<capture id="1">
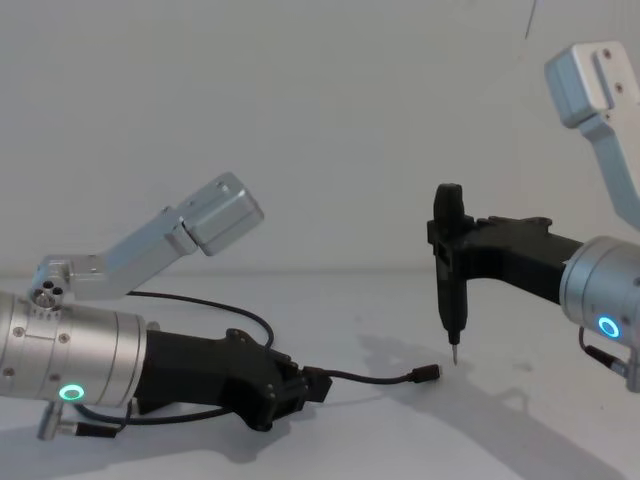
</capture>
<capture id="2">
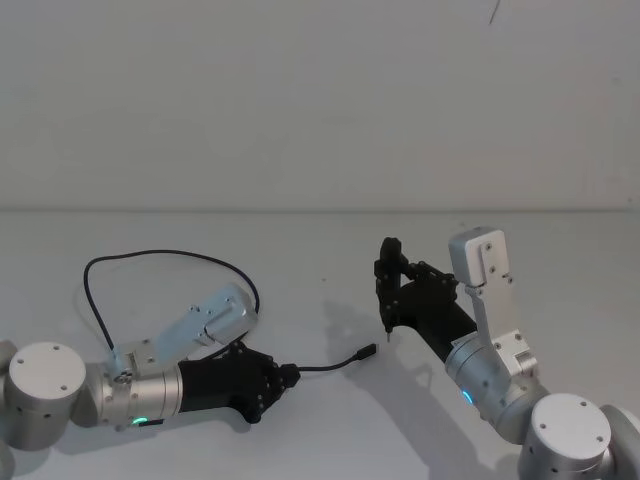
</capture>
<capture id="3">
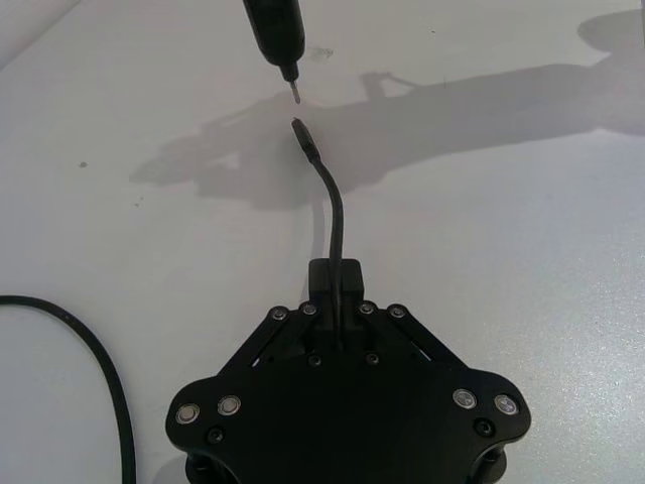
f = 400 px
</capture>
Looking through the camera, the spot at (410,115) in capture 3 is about 0.24 meters away.
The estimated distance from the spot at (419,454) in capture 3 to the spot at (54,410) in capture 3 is 0.17 meters.
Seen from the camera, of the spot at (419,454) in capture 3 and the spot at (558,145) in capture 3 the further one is the spot at (558,145) in capture 3.
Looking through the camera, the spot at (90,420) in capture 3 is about 0.17 meters away.
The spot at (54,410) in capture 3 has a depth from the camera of 0.17 meters.
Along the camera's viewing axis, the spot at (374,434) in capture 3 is 0.09 meters out.
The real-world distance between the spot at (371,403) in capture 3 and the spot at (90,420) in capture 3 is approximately 0.14 meters.
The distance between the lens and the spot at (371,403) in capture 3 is 0.10 meters.
